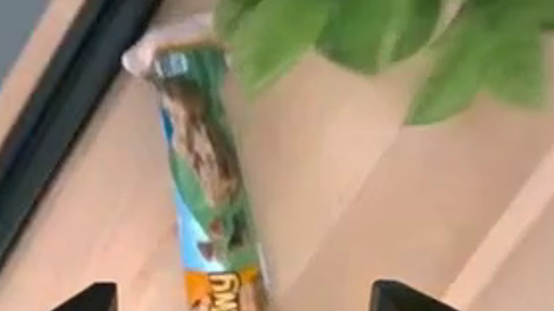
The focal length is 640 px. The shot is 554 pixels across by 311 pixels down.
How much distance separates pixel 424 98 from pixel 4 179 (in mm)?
160

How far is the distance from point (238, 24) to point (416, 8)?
0.110 feet

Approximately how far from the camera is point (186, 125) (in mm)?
215

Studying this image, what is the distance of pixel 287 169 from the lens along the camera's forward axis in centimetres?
24.1

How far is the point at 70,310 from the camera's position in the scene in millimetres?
88

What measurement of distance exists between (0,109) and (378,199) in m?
0.14

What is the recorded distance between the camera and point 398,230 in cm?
24.3

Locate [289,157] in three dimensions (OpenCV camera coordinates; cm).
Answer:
(0.4, 0.1, 24.1)

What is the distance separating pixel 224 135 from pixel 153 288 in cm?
6.6

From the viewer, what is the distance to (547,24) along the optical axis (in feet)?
0.43

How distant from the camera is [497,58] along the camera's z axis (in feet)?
0.43

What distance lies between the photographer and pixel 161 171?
0.779 ft

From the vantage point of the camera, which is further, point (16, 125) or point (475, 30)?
point (16, 125)

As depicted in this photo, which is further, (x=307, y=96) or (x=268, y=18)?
(x=307, y=96)

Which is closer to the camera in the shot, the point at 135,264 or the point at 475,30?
the point at 475,30

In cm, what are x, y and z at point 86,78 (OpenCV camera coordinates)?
(-7.0, -2.8, 22.9)

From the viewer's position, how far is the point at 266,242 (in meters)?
0.24

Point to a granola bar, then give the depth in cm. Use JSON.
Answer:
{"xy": [216, 216], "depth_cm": 21.6}
